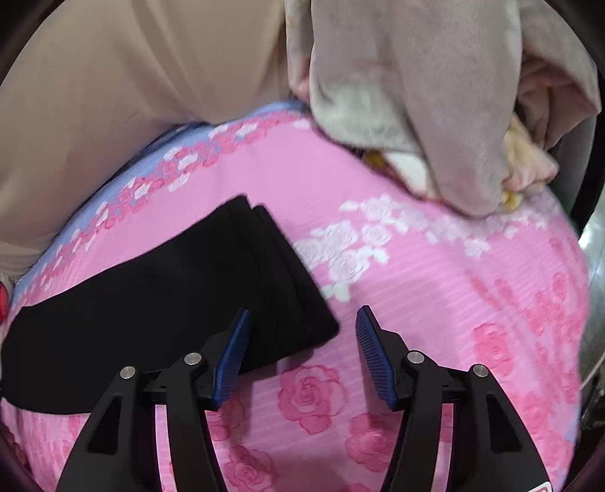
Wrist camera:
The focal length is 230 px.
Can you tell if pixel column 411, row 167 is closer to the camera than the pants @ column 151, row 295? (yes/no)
No.

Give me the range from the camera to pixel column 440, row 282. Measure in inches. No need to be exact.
Maybe 5 in.

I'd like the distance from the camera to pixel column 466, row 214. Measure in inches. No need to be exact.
Looks like 8 in.

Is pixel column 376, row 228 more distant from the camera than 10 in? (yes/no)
No.

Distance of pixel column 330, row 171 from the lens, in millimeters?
Its depth is about 221 mm.

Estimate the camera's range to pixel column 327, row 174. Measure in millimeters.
Close to 219 mm.

